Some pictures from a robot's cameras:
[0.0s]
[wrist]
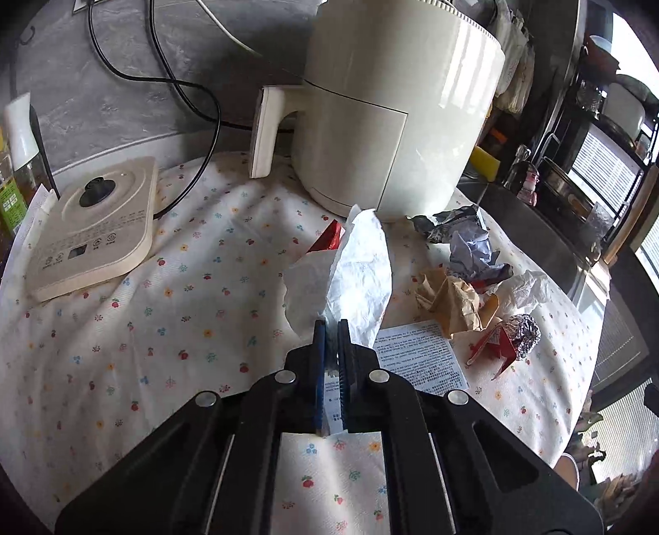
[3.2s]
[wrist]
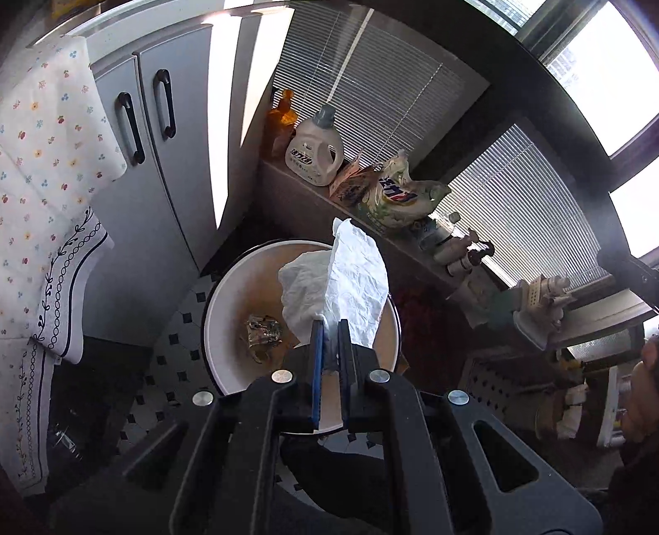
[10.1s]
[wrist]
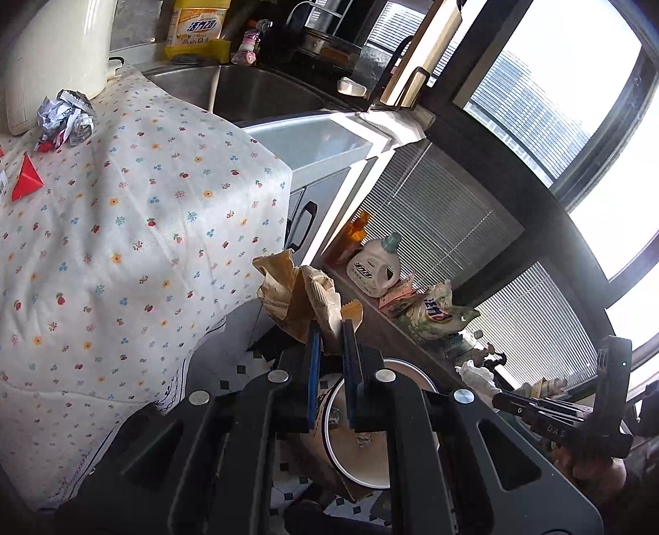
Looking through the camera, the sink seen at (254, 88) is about 469 millimeters away.
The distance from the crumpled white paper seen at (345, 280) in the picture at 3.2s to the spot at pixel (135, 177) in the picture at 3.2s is 364 millimeters.
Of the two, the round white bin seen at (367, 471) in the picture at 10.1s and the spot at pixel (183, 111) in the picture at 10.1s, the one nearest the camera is the spot at pixel (183, 111) in the picture at 10.1s.
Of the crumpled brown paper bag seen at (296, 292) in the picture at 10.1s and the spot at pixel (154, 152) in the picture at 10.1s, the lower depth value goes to the crumpled brown paper bag seen at (296, 292) in the picture at 10.1s.
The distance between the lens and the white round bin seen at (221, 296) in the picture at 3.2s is 274 millimeters.
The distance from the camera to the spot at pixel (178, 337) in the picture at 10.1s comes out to 220 millimeters.
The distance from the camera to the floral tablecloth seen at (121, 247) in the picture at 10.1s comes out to 129 millimeters.
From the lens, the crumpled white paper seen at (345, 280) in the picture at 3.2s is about 142 millimeters away.
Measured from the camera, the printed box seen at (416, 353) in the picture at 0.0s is 162 millimeters away.
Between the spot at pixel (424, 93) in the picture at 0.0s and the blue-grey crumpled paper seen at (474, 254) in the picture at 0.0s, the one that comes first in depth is the spot at pixel (424, 93) in the picture at 0.0s.
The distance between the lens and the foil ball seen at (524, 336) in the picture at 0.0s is 177 millimeters.
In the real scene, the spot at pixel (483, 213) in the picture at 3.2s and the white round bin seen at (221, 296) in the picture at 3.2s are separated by 734 millimeters, point to point.
